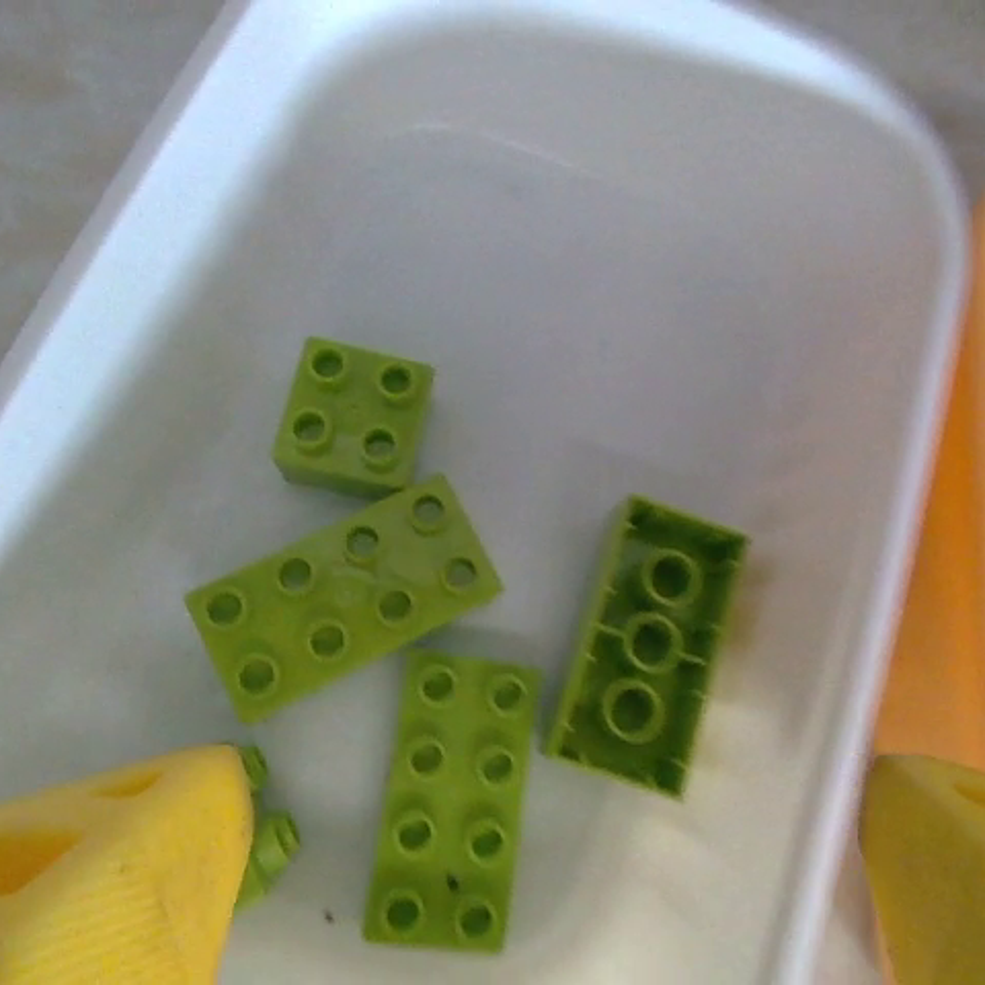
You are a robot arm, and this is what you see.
### The lime green brick at (x=450, y=825) — how wide is it in reality? Tell me briefly.
Close to 2.9 centimeters.

### What is the longest dimension of the lime green brick at (x=450, y=825)? Tell me briefly.
That's around 6.1 centimeters.

### Which of the two, the white tray or the lime green brick at (x=450, y=825), is further from the camera? Tell me briefly.
The white tray, I'd say.

